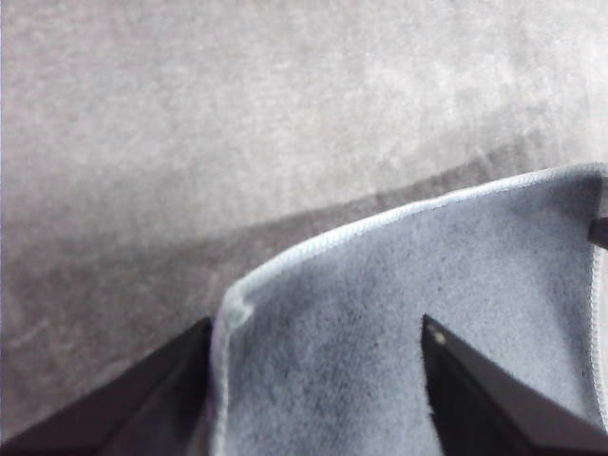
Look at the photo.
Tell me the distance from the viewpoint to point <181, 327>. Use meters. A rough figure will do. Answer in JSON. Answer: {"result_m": 0.12}
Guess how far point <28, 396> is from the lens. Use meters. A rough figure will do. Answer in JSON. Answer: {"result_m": 0.10}
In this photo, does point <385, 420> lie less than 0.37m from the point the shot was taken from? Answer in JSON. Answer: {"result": true}
